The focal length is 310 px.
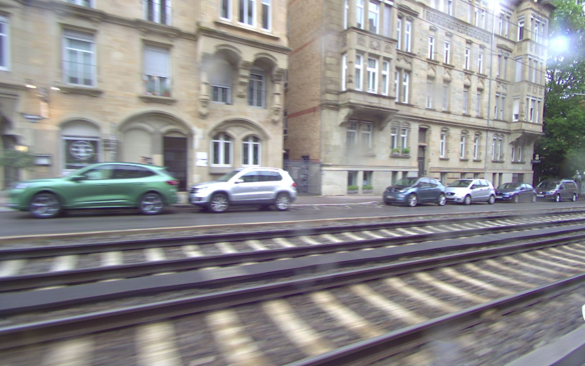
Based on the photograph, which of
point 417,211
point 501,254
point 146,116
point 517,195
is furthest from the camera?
point 517,195

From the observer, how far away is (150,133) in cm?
1460

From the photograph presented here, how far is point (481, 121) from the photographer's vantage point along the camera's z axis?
27091 millimetres

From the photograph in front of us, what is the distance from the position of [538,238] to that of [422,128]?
58.9ft

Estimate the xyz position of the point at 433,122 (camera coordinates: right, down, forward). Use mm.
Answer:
(10994, -4492, 23961)

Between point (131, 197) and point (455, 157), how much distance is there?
2460cm

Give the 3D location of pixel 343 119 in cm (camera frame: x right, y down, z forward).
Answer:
(316, -377, 1904)

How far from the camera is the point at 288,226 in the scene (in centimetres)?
794

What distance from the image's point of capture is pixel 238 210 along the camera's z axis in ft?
38.5

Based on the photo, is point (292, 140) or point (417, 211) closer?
point (417, 211)

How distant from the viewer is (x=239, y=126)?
54.5 feet

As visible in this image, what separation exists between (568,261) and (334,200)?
11.2 metres

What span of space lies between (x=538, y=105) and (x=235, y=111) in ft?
100

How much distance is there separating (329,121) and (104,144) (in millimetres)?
11973

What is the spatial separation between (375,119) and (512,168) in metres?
18.5

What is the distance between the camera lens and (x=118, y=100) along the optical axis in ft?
44.4

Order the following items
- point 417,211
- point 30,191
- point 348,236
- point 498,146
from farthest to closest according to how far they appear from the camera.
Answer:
point 498,146 > point 417,211 > point 30,191 > point 348,236

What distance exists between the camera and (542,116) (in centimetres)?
3124

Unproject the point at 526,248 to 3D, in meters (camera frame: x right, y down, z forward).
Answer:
(5.23, 1.39, 6.81)

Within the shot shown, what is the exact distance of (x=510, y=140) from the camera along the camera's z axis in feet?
98.4

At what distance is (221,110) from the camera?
1575 centimetres

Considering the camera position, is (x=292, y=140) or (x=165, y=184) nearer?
(x=165, y=184)
